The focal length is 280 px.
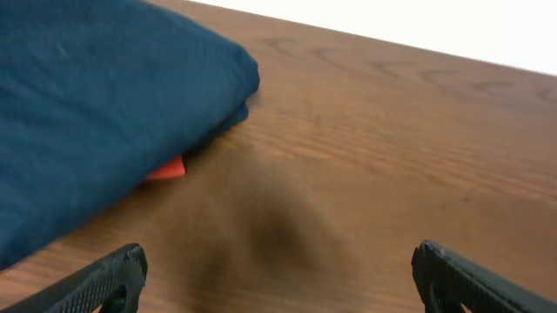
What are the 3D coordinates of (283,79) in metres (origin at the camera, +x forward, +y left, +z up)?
(0.434, -0.004, 0.119)

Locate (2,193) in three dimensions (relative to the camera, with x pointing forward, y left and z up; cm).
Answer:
(15.0, 14.9, -2.0)

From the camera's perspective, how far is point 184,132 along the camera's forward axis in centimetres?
23.9

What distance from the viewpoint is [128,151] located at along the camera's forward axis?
197 mm

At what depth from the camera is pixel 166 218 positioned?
272 mm

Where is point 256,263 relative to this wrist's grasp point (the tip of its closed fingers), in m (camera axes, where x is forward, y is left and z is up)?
(0.165, 0.022, -0.064)

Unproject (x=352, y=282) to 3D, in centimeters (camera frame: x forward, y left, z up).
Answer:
(26.3, -6.7, -11.7)

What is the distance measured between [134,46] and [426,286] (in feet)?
0.858

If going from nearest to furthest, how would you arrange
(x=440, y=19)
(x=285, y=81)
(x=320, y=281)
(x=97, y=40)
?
(x=97, y=40) → (x=320, y=281) → (x=285, y=81) → (x=440, y=19)

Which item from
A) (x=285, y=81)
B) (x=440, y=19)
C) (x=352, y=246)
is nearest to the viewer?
(x=352, y=246)

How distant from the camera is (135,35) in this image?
243 millimetres

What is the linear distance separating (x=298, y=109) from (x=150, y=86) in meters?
0.213

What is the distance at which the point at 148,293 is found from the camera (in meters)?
0.231

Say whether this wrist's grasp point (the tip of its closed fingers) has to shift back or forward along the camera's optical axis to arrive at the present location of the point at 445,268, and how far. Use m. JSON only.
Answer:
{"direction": "back", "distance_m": 0.018}

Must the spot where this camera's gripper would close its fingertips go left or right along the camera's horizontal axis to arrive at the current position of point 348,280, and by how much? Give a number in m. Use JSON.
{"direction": "right", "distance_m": 0.065}

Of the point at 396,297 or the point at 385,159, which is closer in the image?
the point at 396,297

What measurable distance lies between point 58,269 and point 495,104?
63.9 centimetres

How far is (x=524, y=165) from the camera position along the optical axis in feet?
1.319

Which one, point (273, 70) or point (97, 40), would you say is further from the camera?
point (273, 70)

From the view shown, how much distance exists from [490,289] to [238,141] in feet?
0.992

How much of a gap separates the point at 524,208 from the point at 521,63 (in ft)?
1.226

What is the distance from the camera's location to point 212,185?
30.2 centimetres

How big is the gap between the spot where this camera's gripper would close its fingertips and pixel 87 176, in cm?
14.7

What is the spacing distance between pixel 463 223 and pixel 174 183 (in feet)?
1.074

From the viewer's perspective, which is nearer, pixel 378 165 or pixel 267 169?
pixel 267 169

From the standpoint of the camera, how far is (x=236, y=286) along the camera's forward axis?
0.245 meters

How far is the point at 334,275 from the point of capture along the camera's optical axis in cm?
26.5
